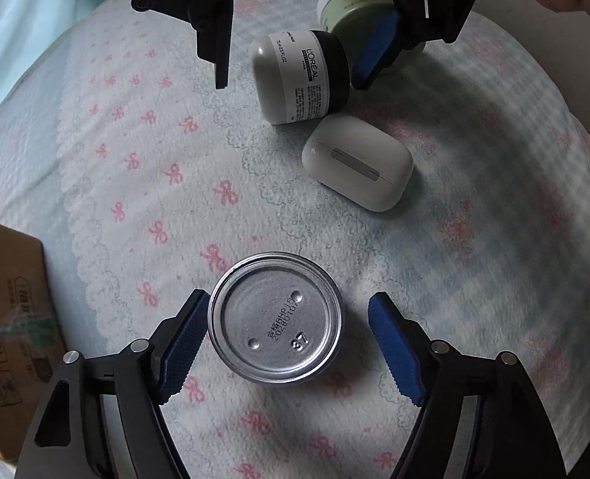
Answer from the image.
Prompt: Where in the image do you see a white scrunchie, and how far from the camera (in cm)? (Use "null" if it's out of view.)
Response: null

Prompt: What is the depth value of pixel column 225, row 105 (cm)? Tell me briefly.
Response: The camera sees pixel column 225, row 105 at a depth of 14.2 cm.

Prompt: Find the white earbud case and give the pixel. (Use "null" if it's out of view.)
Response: column 356, row 167

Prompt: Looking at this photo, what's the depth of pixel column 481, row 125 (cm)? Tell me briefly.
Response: Pixel column 481, row 125 sits 12.7 cm from the camera.

